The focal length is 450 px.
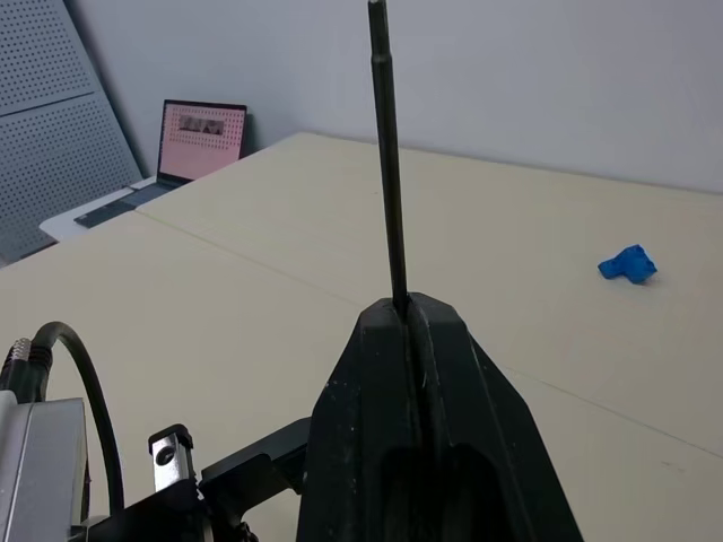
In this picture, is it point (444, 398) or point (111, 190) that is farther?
point (111, 190)

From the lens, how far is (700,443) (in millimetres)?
283

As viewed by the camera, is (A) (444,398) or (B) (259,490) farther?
(B) (259,490)

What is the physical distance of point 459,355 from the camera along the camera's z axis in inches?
2.81

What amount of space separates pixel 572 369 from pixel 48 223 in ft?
3.68

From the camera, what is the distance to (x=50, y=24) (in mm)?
1144

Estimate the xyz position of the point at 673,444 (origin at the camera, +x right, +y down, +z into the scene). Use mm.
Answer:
(203, 111, 284)

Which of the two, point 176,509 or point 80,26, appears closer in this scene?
point 176,509

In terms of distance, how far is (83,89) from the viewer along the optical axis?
1242 mm

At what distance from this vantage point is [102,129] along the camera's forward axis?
1.31 m

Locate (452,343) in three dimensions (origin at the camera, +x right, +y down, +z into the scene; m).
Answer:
(0.016, 0.012, 0.073)

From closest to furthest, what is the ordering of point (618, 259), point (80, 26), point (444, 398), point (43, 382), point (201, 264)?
point (444, 398) < point (43, 382) < point (618, 259) < point (201, 264) < point (80, 26)

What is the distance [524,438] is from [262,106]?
97.8cm

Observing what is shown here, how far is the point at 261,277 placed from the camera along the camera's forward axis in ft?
1.66

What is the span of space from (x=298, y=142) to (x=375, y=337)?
2.738ft

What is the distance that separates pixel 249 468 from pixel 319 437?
10.6 centimetres

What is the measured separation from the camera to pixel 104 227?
67.9 centimetres

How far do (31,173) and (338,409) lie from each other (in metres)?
1.48

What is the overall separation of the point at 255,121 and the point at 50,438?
3.122 ft

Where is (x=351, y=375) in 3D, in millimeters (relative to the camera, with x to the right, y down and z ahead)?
(-1, 16, 71)

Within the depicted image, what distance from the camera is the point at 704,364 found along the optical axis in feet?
1.09

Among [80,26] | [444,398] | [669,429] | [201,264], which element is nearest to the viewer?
[444,398]

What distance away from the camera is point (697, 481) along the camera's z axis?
0.26 m
